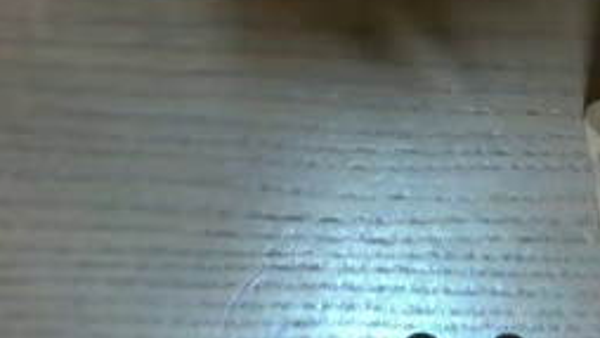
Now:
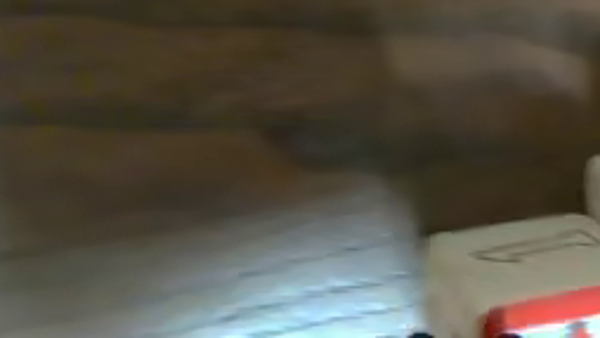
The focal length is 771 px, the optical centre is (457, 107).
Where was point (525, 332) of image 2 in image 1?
moved
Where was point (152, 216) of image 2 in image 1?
out of view
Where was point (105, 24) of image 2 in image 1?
out of view
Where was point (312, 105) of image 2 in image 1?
out of view
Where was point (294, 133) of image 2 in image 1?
out of view
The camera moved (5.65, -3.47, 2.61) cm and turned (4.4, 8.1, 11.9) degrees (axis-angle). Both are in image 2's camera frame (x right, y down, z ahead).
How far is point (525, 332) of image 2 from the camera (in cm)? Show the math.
Same point in image 1: it moved, so can't triangulate
Estimated depth ≈ 9.6 cm
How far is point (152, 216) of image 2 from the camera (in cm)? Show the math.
Same point in image 1: out of view, so can't triangulate
Estimated depth ≈ 11.2 cm
